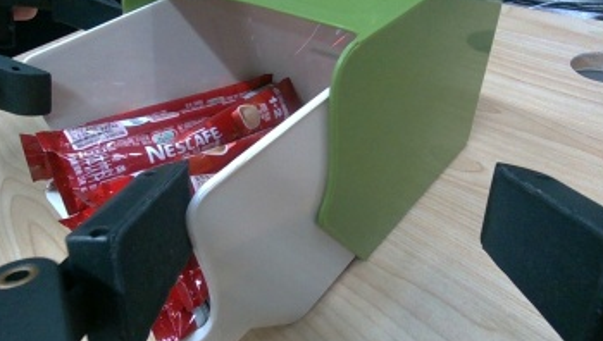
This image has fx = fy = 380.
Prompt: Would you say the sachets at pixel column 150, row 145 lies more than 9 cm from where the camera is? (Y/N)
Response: Y

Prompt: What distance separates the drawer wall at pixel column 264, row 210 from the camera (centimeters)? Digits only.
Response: 10.2

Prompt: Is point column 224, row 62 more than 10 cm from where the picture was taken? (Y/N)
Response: Y

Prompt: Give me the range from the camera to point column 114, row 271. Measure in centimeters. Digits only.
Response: 6.1

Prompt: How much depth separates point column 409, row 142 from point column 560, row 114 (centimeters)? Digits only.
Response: 9.5

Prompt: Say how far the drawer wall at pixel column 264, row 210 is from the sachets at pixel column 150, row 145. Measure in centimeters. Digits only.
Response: 10.6

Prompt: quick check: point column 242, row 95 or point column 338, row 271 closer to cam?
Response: point column 338, row 271

